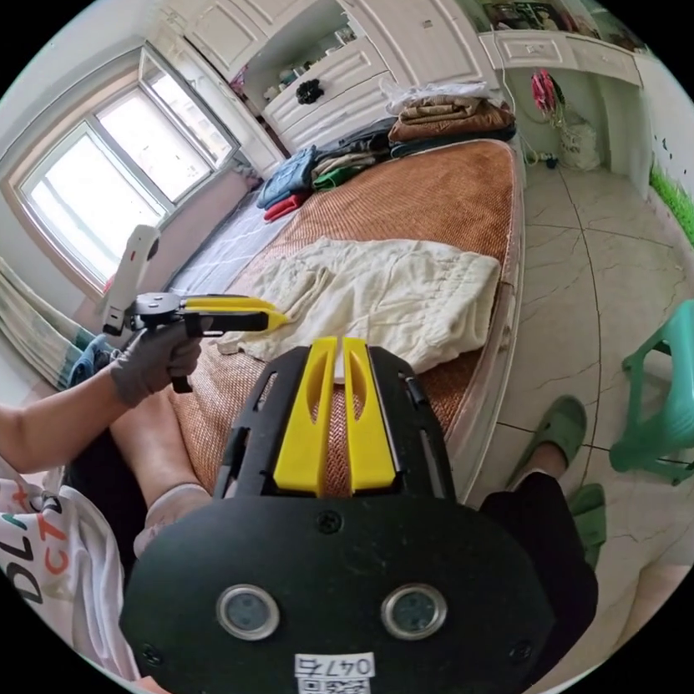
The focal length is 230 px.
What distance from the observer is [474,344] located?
156mm

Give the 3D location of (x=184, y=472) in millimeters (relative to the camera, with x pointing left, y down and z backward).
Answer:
(203, 157, -226)

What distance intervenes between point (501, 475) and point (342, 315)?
0.564 m

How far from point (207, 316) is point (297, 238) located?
1.373 feet

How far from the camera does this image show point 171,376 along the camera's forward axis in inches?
8.49

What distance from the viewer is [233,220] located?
151.8 cm

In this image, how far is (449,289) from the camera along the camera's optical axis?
0.184 metres

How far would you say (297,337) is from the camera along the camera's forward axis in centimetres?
27.5

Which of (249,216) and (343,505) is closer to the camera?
(343,505)

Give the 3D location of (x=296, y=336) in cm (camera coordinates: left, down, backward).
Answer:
(6.2, -1.2, -27.8)

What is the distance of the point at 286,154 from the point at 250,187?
0.614m

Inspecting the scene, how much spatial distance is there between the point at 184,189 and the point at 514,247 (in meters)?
2.508

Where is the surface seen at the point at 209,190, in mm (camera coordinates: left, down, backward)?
(1175, -1318, -1516)

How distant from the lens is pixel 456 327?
0.152 m

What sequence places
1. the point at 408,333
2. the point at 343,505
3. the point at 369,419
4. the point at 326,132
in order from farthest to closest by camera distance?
the point at 326,132 > the point at 408,333 > the point at 369,419 > the point at 343,505

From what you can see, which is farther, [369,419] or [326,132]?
[326,132]

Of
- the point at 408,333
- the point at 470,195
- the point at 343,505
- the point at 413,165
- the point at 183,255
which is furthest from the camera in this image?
the point at 183,255

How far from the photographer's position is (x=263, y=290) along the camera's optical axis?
42.5 cm

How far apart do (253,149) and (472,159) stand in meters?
1.805

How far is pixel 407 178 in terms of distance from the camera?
44.2 cm

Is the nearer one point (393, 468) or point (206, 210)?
point (393, 468)

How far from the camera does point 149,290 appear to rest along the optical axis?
4.497ft

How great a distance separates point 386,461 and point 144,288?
205.3 cm
